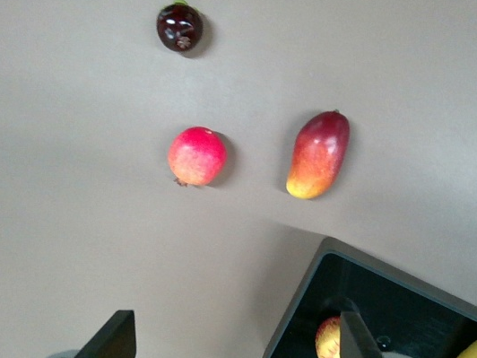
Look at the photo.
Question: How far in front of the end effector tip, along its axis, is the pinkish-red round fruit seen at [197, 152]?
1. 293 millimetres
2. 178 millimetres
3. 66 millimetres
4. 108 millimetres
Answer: 1. 293 millimetres

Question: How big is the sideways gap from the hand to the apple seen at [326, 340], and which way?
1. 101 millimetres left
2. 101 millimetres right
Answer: 2. 101 millimetres right

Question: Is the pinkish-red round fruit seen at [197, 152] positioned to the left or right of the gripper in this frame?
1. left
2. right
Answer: 1. left

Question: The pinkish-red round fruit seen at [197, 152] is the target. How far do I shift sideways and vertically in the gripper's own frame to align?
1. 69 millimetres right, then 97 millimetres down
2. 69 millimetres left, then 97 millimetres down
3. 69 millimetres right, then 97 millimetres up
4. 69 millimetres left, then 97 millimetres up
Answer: 4. 69 millimetres left, then 97 millimetres up

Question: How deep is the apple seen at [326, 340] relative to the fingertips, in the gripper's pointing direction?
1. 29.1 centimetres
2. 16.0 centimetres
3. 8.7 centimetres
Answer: 1. 29.1 centimetres

